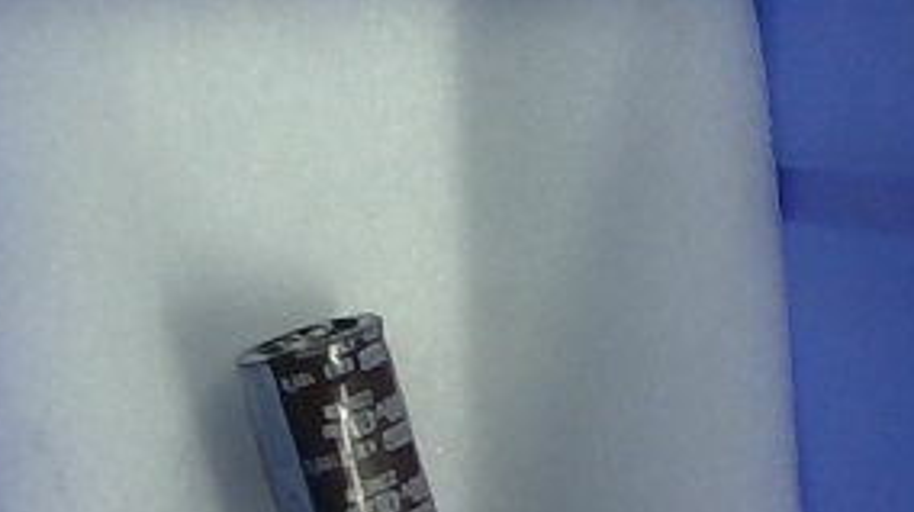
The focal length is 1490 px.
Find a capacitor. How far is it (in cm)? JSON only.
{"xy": [329, 420], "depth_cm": 28.6}
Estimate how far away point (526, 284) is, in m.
0.33
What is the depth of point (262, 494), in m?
0.32
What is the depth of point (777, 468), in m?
0.34
